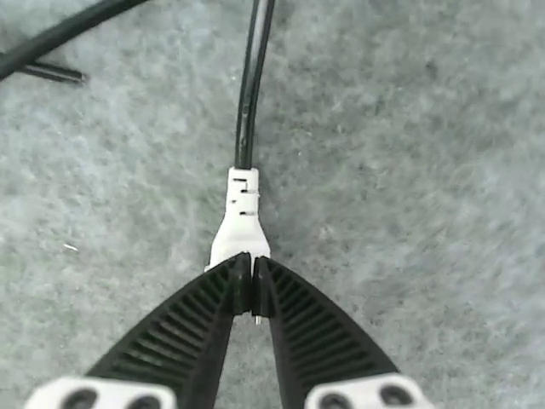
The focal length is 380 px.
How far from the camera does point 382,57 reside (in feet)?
0.388

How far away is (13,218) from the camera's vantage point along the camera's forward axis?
13.0cm

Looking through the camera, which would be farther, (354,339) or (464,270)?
(464,270)

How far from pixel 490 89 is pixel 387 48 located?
3.5 cm

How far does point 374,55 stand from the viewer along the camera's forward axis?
0.118 m

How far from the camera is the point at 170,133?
123 mm

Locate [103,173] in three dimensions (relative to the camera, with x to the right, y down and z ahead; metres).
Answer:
(-0.058, -0.010, 0.126)

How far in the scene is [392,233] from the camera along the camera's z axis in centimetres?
13.3

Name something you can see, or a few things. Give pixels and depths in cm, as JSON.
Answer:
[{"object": "white two-prong plug", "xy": [243, 228], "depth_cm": 12.7}]

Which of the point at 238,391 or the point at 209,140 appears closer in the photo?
the point at 209,140

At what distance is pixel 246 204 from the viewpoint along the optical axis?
0.414 feet

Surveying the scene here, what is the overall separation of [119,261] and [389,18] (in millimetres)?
118

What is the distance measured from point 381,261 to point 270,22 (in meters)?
0.086

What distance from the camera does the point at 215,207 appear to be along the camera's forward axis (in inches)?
5.11

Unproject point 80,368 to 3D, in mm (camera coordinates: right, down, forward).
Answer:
(-76, 62, 146)

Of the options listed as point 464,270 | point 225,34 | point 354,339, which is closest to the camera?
point 354,339

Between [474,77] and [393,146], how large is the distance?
3.2 cm

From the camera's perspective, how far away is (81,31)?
0.364 feet
